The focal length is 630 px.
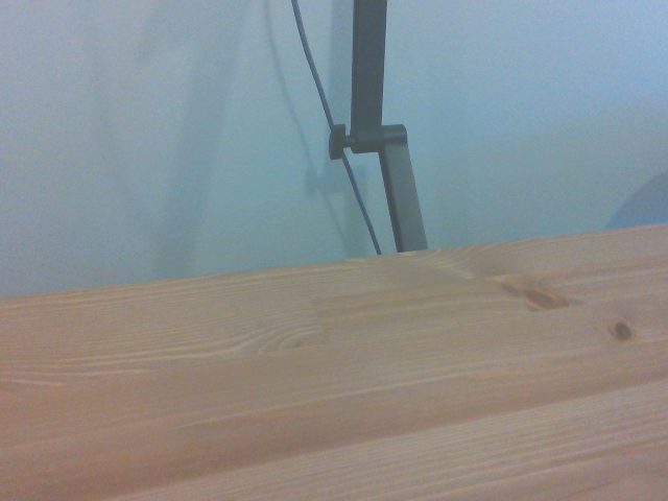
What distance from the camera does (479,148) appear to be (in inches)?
32.53

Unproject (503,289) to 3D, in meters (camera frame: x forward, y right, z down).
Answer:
(0.487, 0.133, 0.024)

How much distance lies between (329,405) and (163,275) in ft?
1.553

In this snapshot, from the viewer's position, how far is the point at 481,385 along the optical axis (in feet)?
1.342

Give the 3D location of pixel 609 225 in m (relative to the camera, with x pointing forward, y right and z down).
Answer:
(0.994, 0.434, -0.050)

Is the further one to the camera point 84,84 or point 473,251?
point 84,84

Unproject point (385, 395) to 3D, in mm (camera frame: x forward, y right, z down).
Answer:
(394, 34, 86)

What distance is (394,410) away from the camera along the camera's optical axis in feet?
1.265

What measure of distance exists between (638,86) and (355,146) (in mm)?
474

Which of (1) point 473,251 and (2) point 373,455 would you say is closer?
(2) point 373,455

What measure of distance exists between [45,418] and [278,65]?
44.8cm

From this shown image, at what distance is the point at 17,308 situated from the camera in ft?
1.365

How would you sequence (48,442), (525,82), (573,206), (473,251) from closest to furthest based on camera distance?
(48,442) → (473,251) → (525,82) → (573,206)

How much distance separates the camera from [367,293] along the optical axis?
1.527ft

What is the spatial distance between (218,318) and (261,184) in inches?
14.02

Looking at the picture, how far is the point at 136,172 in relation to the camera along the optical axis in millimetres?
705

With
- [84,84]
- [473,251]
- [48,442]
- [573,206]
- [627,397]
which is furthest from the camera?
[573,206]

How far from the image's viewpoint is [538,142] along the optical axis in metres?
0.848

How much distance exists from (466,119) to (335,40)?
0.686 feet

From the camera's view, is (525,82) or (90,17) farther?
(525,82)

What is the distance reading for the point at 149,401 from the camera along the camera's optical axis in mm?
372

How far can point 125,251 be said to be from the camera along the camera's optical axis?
764 mm

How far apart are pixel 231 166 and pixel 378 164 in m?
0.185
